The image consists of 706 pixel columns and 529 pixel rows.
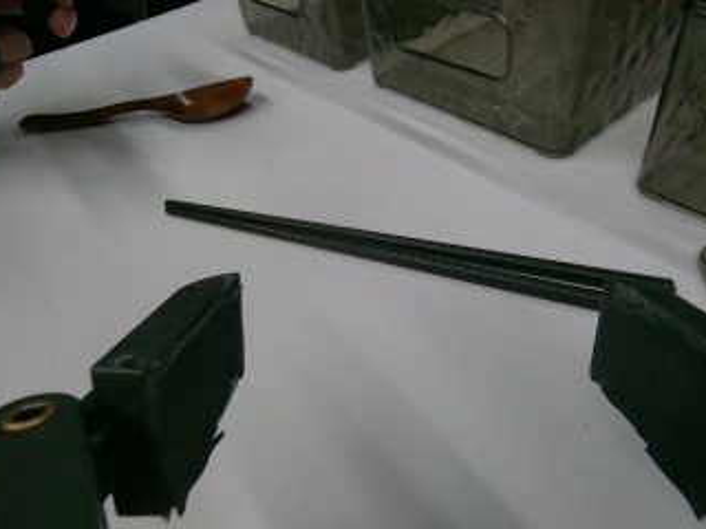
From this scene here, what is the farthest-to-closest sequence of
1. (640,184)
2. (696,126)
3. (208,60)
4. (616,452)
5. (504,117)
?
(208,60) > (504,117) > (640,184) > (696,126) > (616,452)

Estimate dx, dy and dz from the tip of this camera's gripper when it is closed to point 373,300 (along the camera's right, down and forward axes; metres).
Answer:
(-0.004, 0.006, 0.081)

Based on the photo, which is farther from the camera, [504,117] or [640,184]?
[504,117]

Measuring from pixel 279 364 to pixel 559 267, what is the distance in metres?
0.113

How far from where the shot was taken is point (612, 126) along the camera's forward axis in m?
0.241

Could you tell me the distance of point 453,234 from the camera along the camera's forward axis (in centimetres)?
21.0

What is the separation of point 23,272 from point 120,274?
0.059 meters

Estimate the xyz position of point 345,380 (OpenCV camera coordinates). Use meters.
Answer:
(-0.003, 0.041, 0.171)

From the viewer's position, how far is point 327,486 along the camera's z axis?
14.7 cm

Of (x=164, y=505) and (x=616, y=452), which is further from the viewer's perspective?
(x=616, y=452)

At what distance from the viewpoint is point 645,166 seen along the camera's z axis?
0.197 meters

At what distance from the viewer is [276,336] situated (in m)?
0.191

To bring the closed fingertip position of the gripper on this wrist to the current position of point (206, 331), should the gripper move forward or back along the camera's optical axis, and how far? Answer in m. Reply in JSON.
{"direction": "back", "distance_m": 0.036}

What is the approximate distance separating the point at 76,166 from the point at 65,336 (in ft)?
0.499

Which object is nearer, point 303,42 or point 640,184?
point 640,184

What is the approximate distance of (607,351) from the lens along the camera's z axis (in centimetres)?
9.3

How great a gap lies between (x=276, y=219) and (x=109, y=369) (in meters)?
0.176

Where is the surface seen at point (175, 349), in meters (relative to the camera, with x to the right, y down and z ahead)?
(-0.025, 0.012, 0.068)

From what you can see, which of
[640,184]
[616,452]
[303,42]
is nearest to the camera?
[616,452]

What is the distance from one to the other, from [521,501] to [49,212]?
0.943ft

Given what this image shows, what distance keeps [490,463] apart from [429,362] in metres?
0.040

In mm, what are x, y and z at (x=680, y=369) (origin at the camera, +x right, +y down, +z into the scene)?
(51, 16, 72)

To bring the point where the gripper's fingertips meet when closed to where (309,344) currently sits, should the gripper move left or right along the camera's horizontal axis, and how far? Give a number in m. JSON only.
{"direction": "left", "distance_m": 0.029}

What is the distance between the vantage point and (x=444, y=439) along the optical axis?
14.9 cm

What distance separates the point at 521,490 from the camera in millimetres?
134

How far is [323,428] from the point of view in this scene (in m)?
0.160

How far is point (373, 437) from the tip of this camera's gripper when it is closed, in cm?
6.4
